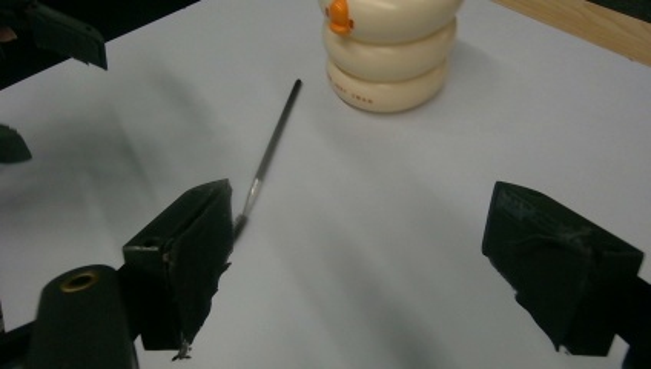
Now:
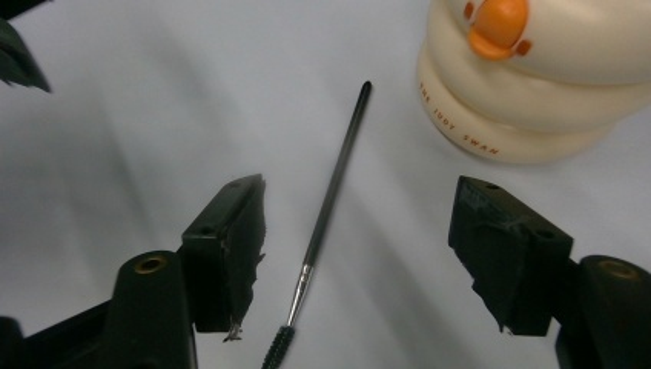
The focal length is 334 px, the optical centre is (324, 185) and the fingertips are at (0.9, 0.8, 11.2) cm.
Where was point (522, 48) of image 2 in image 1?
[350, 24]
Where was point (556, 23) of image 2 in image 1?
[359, 9]
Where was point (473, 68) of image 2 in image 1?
[341, 46]
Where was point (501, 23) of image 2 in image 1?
[339, 14]
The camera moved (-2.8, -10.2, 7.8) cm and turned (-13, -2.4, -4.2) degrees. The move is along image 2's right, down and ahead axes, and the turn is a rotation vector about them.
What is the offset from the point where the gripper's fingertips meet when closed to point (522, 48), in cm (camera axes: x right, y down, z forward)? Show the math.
In image 1: (350, 24)
Lens distortion: small
With the camera's turn undone = (350, 24) rotated by (13, 2.4, 4.2) degrees = (386, -81)
Disparity in x = 386 - 522 = -136 px
Pixels from centre = 386 - 324 = 62 px
Depth = (focal length * move right - pixels from centre * move ahead) / disparity = (334 * (-2.8) - 62 * 7.8) / (-136) = (-935.2 - 483.6) / (-136) = -1418.8 / (-136) = 10.4 cm
Right of the camera = (x - centre x) * depth / focal length = (522 - 324) * 10.4 / 334 = 6.2 cm
Down from the camera = (y - centre y) * depth / focal length = (48 - 185) * 10.4 / 334 = -4.3 cm
Offset = (right, down, depth) - fingertips = (6.2, -4.3, 10.4) - (0.9, 0.8, 11.2) = (5.3, -5.1, -0.8) cm
Between the fingers? no
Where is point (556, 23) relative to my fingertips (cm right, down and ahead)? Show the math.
In image 1: (359, 9)
Lens distortion: small
With the camera's turn undone = (359, 9) rotated by (13, 2.4, 4.2) degrees = (399, -100)
Disparity in x = 399 - 556 = -157 px
Pixels from centre = 399 - 324 = 75 px
Depth = (focal length * move right - pixels from centre * move ahead) / disparity = (334 * (-2.8) - 75 * 7.8) / (-157) = (-935.2 - 585) / (-157) = -1520.2 / (-157) = 9.7 cm
Right of the camera = (x - centre x) * depth / focal length = (556 - 324) * 9.7 / 334 = 6.7 cm
Down from the camera = (y - centre y) * depth / focal length = (23 - 185) * 9.7 / 334 = -4.7 cm
Offset = (right, down, depth) - fingertips = (6.7, -4.7, 9.7) - (0.9, 0.8, 11.2) = (5.8, -5.5, -1.5) cm
Between the fingers? no
